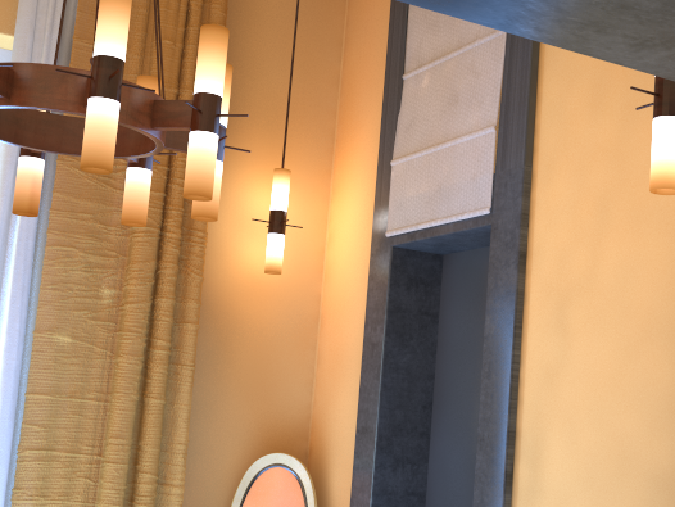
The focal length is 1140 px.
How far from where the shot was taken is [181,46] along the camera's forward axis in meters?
5.68

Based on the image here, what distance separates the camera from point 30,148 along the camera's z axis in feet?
12.8

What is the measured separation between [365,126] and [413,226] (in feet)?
3.09

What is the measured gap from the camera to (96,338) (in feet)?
17.8

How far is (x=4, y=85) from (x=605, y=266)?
2.06 metres

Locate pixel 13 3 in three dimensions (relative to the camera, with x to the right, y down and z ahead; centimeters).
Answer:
(-151, -118, 555)

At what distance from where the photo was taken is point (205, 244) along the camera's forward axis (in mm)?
5652

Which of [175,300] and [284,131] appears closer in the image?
[175,300]

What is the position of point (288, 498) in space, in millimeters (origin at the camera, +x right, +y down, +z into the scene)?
(-241, 1207, 5629)

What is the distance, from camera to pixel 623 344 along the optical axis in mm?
3824

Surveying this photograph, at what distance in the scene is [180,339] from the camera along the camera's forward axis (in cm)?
557

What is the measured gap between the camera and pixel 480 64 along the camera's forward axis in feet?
16.0

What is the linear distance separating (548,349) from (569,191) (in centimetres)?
60

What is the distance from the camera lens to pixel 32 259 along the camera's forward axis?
5341 mm

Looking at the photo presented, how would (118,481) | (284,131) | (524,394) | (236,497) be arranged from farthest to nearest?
(284,131)
(236,497)
(118,481)
(524,394)

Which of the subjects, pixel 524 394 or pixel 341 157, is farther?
pixel 341 157

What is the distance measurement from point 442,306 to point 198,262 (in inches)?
47.3

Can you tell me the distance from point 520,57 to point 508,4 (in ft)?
8.31

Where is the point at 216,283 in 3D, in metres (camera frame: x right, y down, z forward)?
(-0.61, 0.15, 5.85)

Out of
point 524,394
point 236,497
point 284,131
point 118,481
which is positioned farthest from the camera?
point 284,131

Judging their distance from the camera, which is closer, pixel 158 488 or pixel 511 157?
pixel 511 157

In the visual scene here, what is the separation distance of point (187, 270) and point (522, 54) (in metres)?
2.00

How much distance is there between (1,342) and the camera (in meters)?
5.24
